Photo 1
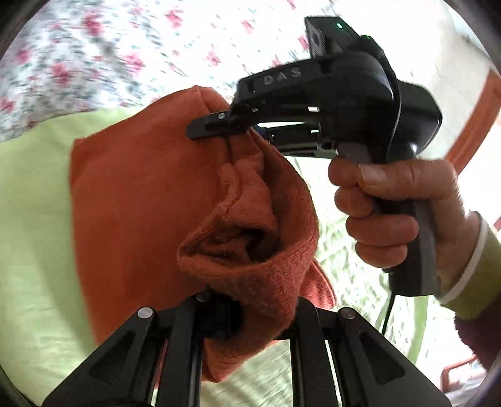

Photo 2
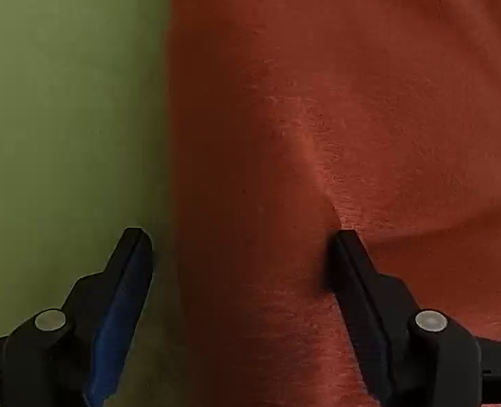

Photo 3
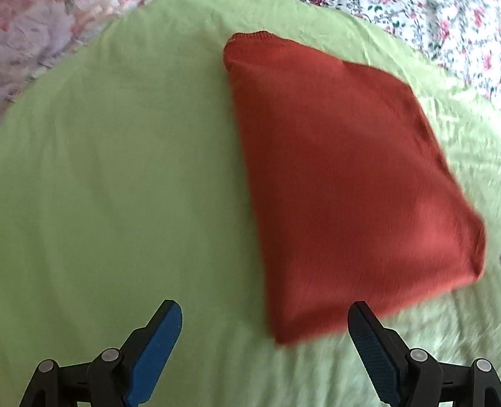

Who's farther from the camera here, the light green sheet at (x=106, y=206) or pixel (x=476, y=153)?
Pixel (x=476, y=153)
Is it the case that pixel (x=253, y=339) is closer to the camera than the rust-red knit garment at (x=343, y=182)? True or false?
True
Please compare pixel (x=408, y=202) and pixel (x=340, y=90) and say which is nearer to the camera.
Pixel (x=408, y=202)
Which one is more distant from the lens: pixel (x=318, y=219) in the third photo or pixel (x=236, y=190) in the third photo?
Pixel (x=236, y=190) in the third photo
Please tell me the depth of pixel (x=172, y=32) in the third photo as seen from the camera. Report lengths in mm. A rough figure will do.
290mm
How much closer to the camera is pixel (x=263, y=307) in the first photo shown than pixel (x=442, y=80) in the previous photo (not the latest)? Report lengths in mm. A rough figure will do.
84mm
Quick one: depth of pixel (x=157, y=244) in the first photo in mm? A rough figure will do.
123mm
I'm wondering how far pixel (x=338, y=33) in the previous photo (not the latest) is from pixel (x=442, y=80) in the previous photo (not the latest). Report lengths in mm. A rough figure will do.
52mm
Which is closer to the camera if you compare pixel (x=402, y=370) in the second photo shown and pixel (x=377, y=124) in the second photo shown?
Pixel (x=402, y=370) in the second photo shown
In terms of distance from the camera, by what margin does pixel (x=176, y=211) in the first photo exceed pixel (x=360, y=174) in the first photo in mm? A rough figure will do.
44mm
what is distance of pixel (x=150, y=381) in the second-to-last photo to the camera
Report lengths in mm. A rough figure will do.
122mm
